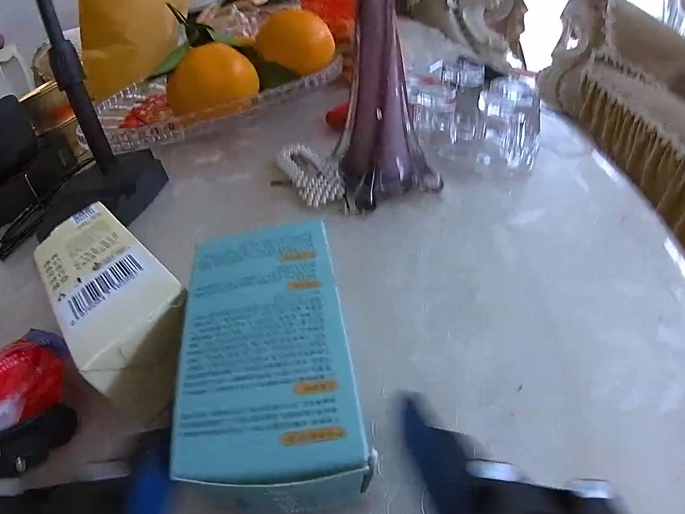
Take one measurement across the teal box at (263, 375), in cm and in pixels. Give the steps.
True size ≈ 4.8 cm
Opposite edges: (174, 395), (350, 357)
Apparent size = sqrt((350 - 174)^2 + (395 - 357)^2) = 180 px
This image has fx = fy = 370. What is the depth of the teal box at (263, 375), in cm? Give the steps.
Depth = focal length * true size / apparent size = 370 * 4.8 / 180 = 9.9 cm
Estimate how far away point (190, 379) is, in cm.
9.5
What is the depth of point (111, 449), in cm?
13.1
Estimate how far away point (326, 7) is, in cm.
30.2
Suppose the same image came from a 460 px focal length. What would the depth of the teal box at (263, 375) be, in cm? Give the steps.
Depth = focal length * true size / apparent size = 460 * 4.8 / 180 = 12.3 cm
